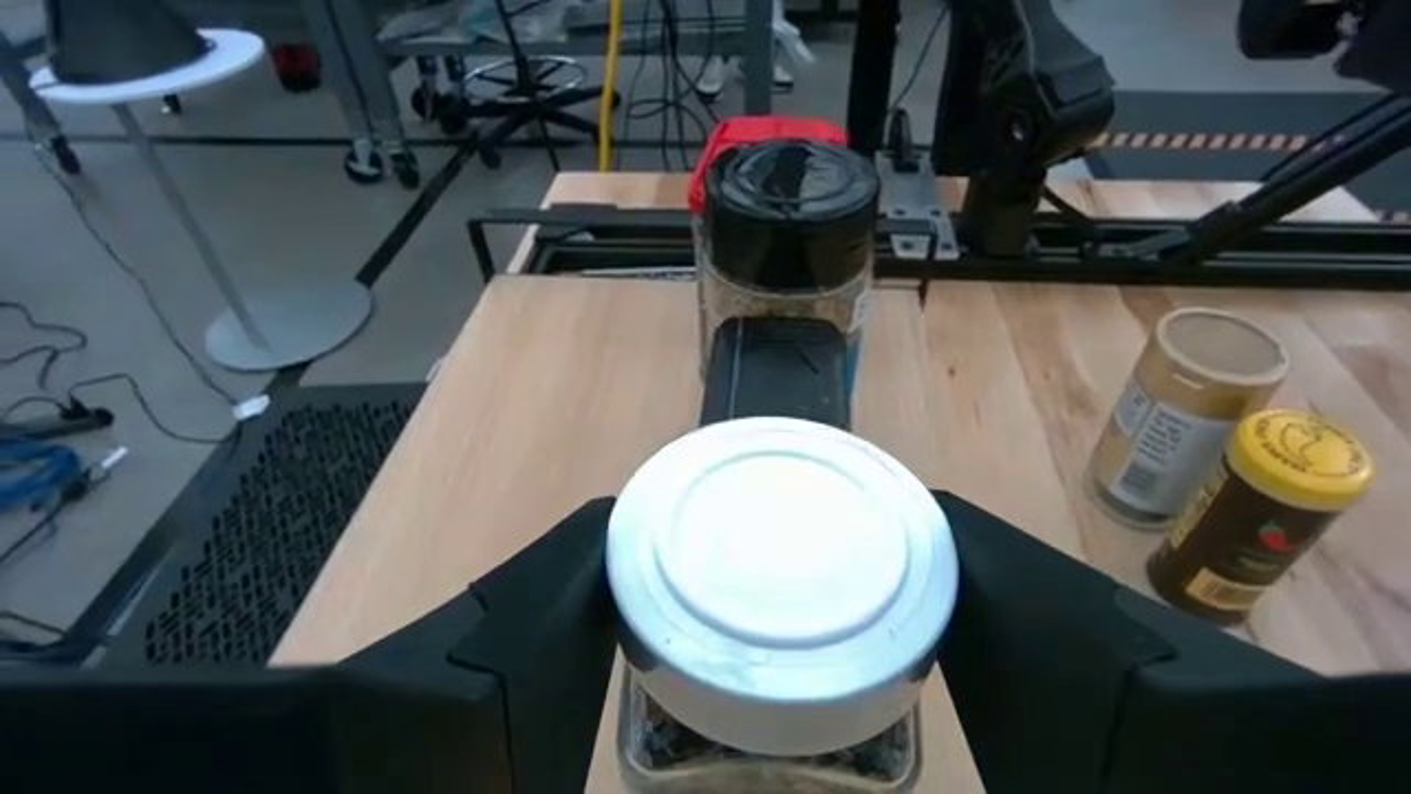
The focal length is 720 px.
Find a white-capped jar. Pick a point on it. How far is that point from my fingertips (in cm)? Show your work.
Where the fingertips would meet: pixel (777, 529), depth ≈ 11.0 cm
White-capped jar: pixel (781, 550), depth ≈ 9.4 cm
Ahead = object depth - fingertip depth = 9.4 - 11.0 = -1.6 cm
Right of the fingertips ≈ -0.1 cm
Down from the fingertips ≈ 0.0 cm
Distance = √(ahead² + right² + down²) = √((-1.6)² + (-0.1)² + 0.0²) = 1.6 cm
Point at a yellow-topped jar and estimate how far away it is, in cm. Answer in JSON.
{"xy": [1290, 477], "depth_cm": 29.4}
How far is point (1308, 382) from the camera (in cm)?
49.6
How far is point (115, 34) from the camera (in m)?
1.309
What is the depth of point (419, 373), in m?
1.726
